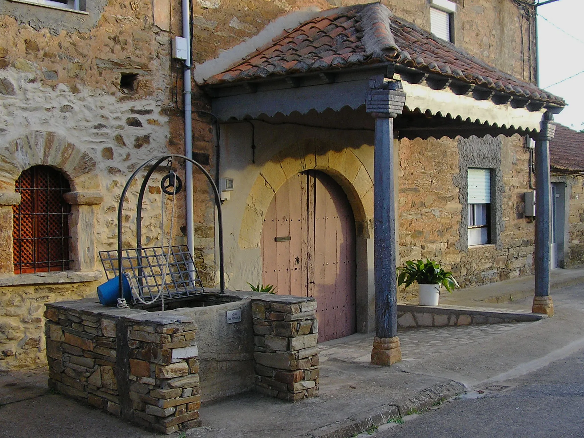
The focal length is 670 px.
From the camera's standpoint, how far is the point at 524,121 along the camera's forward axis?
27.5ft

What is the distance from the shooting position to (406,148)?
10.1m

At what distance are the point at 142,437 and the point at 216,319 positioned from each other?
111 centimetres

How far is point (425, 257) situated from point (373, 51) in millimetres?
5154

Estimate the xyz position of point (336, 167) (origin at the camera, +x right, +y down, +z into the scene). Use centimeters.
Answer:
(58, -68, 868)

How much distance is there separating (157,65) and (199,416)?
3.79m

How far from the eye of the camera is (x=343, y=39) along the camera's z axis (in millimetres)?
6895

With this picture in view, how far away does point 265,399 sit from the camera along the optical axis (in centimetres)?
530

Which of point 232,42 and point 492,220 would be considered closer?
point 232,42

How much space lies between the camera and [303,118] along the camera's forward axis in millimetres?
8022

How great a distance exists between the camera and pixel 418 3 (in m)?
10.3

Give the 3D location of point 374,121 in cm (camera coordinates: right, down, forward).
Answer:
(110, -131, 891)

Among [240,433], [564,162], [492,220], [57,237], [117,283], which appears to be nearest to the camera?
[240,433]

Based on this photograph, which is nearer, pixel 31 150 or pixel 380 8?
pixel 31 150

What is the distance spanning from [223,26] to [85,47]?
168 centimetres

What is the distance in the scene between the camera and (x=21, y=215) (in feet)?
20.4

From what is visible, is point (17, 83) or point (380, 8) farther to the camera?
point (380, 8)

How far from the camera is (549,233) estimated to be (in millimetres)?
8823

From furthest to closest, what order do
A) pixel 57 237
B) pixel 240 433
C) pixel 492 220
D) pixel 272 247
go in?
pixel 492 220
pixel 272 247
pixel 57 237
pixel 240 433

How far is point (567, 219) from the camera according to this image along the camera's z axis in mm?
14927

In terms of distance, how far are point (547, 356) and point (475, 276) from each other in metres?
4.64

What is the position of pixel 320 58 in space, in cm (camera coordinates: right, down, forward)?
(27, -157, 648)

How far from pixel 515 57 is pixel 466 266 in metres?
4.30
